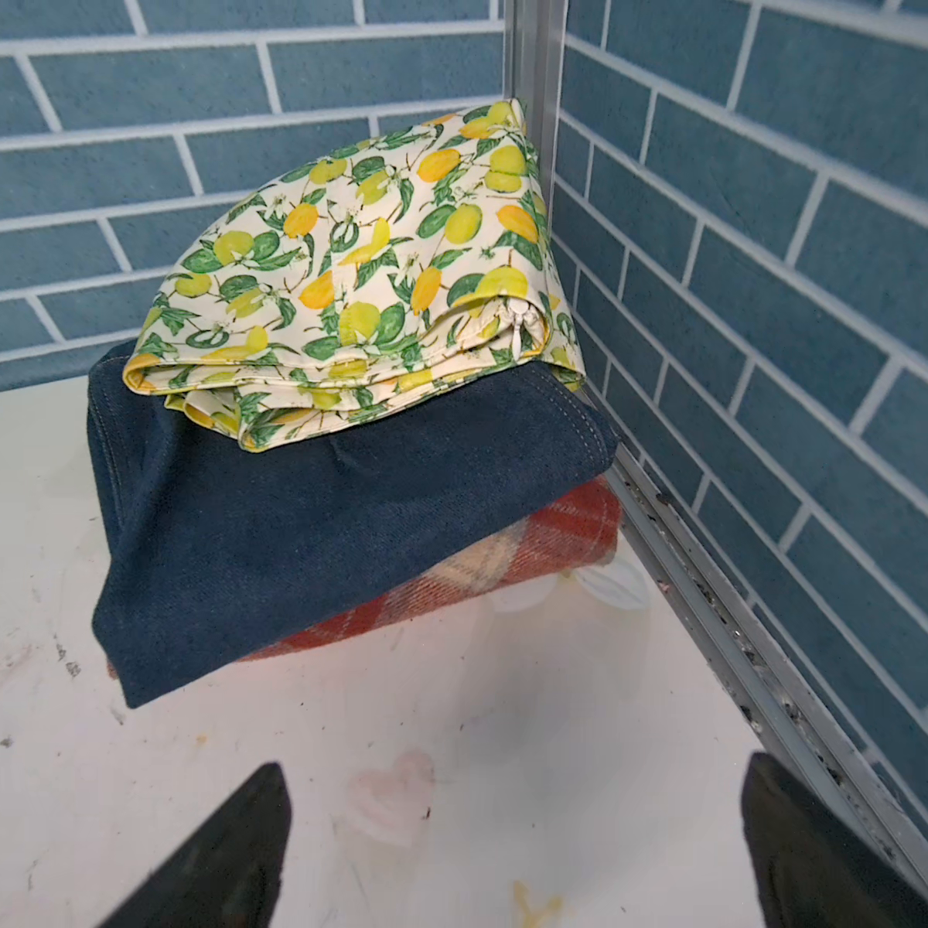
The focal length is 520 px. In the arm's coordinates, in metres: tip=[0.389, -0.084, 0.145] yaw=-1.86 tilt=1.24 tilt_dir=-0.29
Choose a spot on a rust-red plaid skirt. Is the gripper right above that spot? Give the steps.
Rust-red plaid skirt: pixel (476, 578)
Where the gripper would land: (499, 907)
Error right in the picture ≈ -0.011 m
Error up in the picture ≈ 0.116 m
Picture right, in the arm's axes = (cos(yaw), sin(yaw)) = (cos(-1.86), sin(-1.86)) = (-0.285, -0.958)
Picture up, in the arm's axes = (-sin(yaw), cos(yaw)) = (0.958, -0.285)
Move = error right × picture right + error up × picture up = -0.011 × (-0.285, -0.958) + 0.116 × (0.958, -0.285) = (0.114, -0.023) m
Goal = tip + move = (0.389, -0.084) + (0.114, -0.023) = (0.503, -0.107) m
Distance to move = √(0.114² + (-0.023)²) = 0.116 m
Lined up (within 0.02 m)? 0.116 ≥ 0.02, so no
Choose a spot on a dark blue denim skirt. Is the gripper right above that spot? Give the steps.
Dark blue denim skirt: pixel (315, 515)
Where the gripper would land: (499, 907)
Error right in the picture ≈ -0.076 m
Error up in the picture ≈ 0.113 m
Picture right, in the arm's axes = (cos(yaw), sin(yaw)) = (cos(-1.86), sin(-1.86)) = (-0.285, -0.958)
Picture up, in the arm's axes = (-sin(yaw), cos(yaw)) = (0.958, -0.285)
Move = error right × picture right + error up × picture up = -0.076 × (-0.285, -0.958) + 0.113 × (0.958, -0.285) = (0.130, 0.041) m
Goal = tip + move = (0.389, -0.084) + (0.130, 0.041) = (0.519, -0.043) m
Distance to move = √(0.130² + 0.041²) = 0.136 m
Lined up (within 0.02 m)? 0.136 ≥ 0.02, so no
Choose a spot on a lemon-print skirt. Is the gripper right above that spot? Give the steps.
Lemon-print skirt: pixel (364, 273)
Where the gripper would land: (499, 907)
Error right in the picture ≈ -0.073 m
Error up in the picture ≈ 0.238 m
Picture right, in the arm's axes = (cos(yaw), sin(yaw)) = (cos(-1.86), sin(-1.86)) = (-0.285, -0.958)
Picture up, in the arm's axes = (-sin(yaw), cos(yaw)) = (0.958, -0.285)
Move = error right × picture right + error up × picture up = -0.073 × (-0.285, -0.958) + 0.238 × (0.958, -0.285) = (0.249, 0.002) m
Goal = tip + move = (0.389, -0.084) + (0.249, 0.002) = (0.638, -0.082) m
Distance to move = √(0.249² + 0.002²) = 0.249 m
Lined up (within 0.02 m)? 0.249 ≥ 0.02, so no
